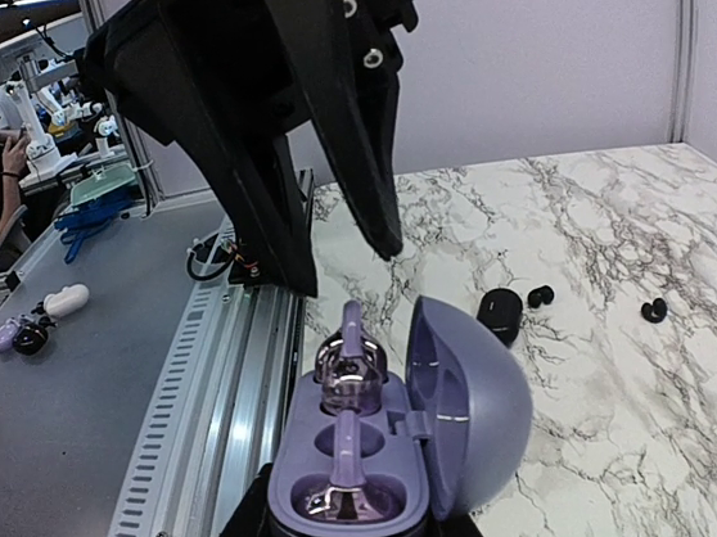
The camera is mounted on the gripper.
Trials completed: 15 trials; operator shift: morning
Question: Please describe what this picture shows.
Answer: The picture shows black gripper fingers above an open purple earbud case, with a marble-patterned surface, a few small black items and a metal rail nearby, and other robotic equipment in the background.

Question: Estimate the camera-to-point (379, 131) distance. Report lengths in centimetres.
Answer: About 11.8 cm

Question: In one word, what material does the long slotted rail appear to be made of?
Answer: Metal

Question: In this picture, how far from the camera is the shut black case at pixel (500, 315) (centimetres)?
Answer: About 36.6 cm

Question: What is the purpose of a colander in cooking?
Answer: A colander is used to drain liquid from foods such as cooked pasta or washed vegetables.

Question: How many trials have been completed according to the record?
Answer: The record states that 15 trials have been completed.

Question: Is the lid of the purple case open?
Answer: Yes, the lid of the purple case is open.

